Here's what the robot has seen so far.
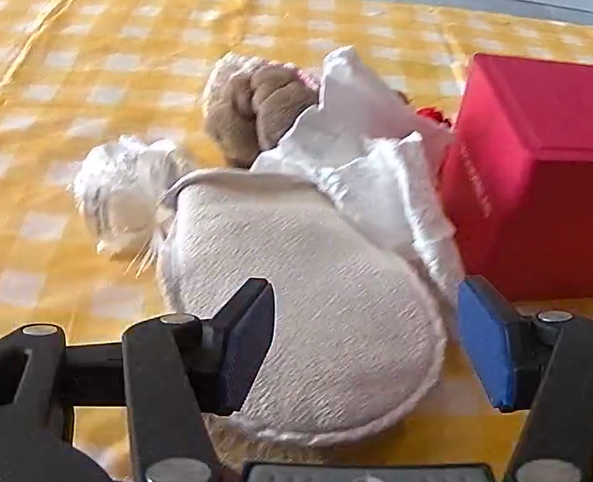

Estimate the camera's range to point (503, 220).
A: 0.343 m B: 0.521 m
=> A
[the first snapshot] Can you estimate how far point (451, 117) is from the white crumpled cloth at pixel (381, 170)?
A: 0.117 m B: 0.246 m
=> B
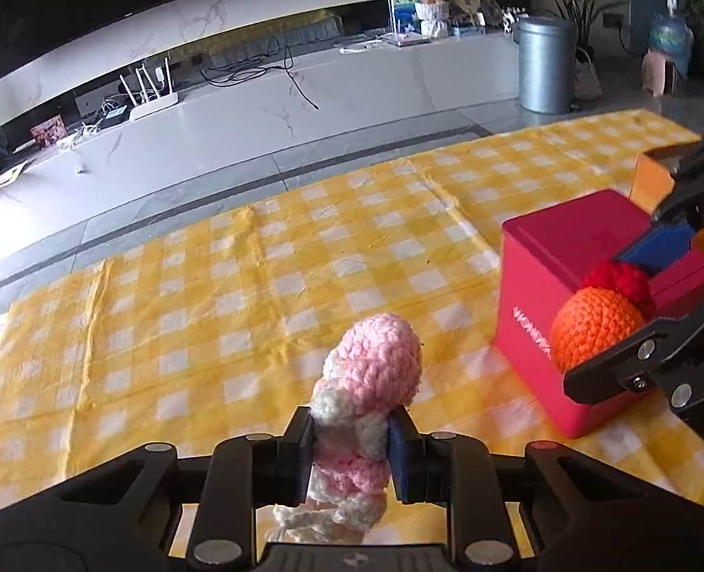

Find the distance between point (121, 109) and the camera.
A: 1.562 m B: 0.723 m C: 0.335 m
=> A
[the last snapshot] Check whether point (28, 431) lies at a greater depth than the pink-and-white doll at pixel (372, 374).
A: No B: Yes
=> B
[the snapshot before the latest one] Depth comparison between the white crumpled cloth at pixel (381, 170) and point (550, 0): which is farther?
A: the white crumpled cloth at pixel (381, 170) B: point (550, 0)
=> B
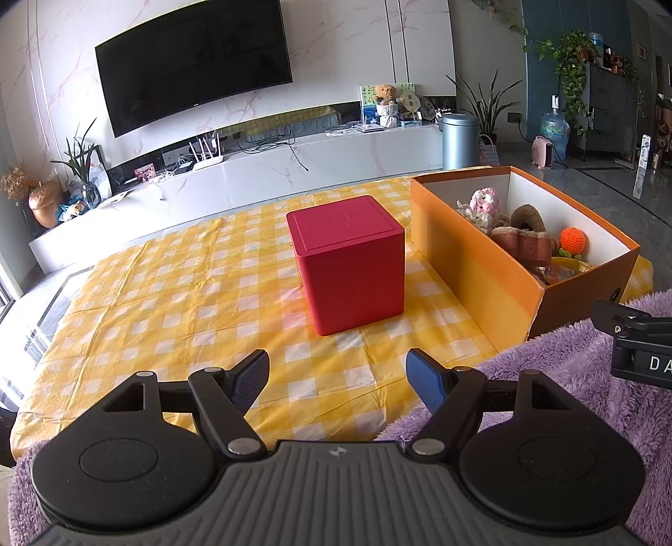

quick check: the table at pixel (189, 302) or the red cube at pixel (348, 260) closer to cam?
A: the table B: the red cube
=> B
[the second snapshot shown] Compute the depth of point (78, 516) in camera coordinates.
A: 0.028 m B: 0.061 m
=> B
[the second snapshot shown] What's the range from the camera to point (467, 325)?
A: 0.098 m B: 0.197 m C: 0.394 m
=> C
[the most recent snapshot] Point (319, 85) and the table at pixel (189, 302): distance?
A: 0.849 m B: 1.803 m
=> B
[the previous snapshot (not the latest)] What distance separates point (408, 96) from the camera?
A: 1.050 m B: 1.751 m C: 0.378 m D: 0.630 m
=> B
